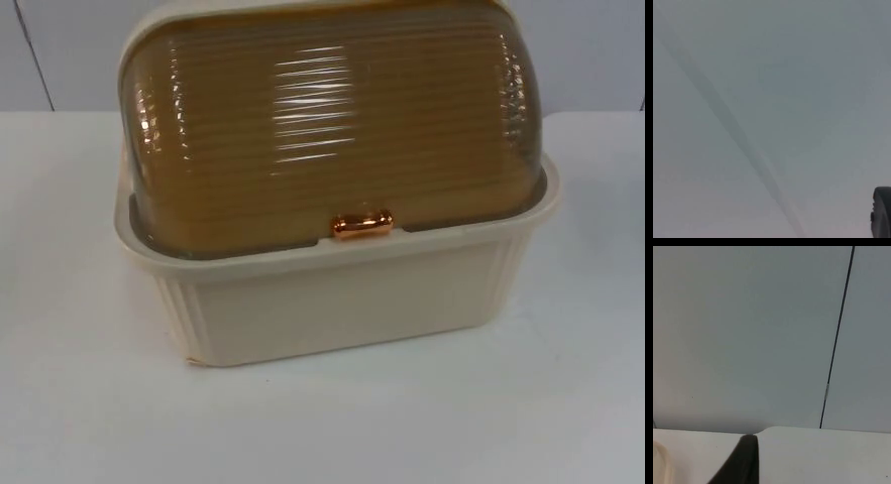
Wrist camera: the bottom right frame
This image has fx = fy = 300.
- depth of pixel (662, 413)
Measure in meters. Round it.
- It's roughly 0.71 m from the lens.
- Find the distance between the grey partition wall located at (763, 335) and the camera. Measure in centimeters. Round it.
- I'd say 56 cm.
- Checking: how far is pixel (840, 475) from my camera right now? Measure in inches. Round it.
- Approximately 25 in.
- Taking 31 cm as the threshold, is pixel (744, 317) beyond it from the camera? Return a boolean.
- true
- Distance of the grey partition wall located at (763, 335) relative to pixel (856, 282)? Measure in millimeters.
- Looks like 183 mm.
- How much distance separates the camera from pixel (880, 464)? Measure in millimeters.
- Close to 651 mm.
